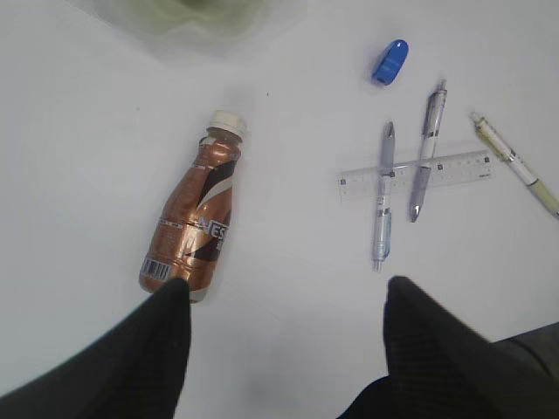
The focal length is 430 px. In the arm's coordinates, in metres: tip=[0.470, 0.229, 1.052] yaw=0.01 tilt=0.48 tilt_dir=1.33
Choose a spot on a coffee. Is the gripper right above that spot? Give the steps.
Coffee: at (196, 219)
Spot straight below the gripper: (244, 259)
Error right in the picture: about -0.042 m
Error up in the picture: about 0.033 m
Picture right, in the arm's axes = (cos(yaw), sin(yaw)) = (cos(0.01), sin(0.01)) = (1.000, 0.010)
Picture up, in the arm's axes = (-sin(yaw), cos(yaw)) = (-0.010, 1.000)
Move = error right * picture right + error up * picture up = -0.042 * (1.000, 0.010) + 0.033 * (-0.010, 1.000) = (-0.042, 0.033) m
Goal = tip + move = (0.470, 0.229) + (-0.042, 0.033) = (0.428, 0.262) m
Distance to move = sqrt((-0.042)^2 + 0.033^2) = 0.053 m
Lined up (within 0.02 m)? 0.053 >= 0.02, so no
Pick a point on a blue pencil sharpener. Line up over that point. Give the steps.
Blue pencil sharpener: at (389, 63)
Spot straight below the gripper: (244, 259)
Error right in the picture: about 0.132 m
Error up in the picture: about 0.186 m
Picture right, in the arm's axes = (cos(yaw), sin(yaw)) = (cos(0.01), sin(0.01)) = (1.000, 0.010)
Picture up, in the arm's axes = (-sin(yaw), cos(yaw)) = (-0.010, 1.000)
Move = error right * picture right + error up * picture up = 0.132 * (1.000, 0.010) + 0.186 * (-0.010, 1.000) = (0.130, 0.187) m
Goal = tip + move = (0.470, 0.229) + (0.130, 0.187) = (0.600, 0.416) m
Distance to move = sqrt(0.130^2 + 0.187^2) = 0.228 m
Lined up already (within 0.02 m)? 0.228 >= 0.02, so no
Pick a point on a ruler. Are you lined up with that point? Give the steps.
Ruler: at (455, 169)
Spot straight below the gripper: (244, 259)
Error right in the picture: about 0.208 m
Error up in the picture: about 0.090 m
Picture right, in the arm's axes = (cos(yaw), sin(yaw)) = (cos(0.01), sin(0.01)) = (1.000, 0.010)
Picture up, in the arm's axes = (-sin(yaw), cos(yaw)) = (-0.010, 1.000)
Move = error right * picture right + error up * picture up = 0.208 * (1.000, 0.010) + 0.090 * (-0.010, 1.000) = (0.207, 0.092) m
Goal = tip + move = (0.470, 0.229) + (0.207, 0.092) = (0.677, 0.321) m
Distance to move = sqrt(0.207^2 + 0.092^2) = 0.227 m
Lined up (within 0.02 m)? 0.227 >= 0.02, so no
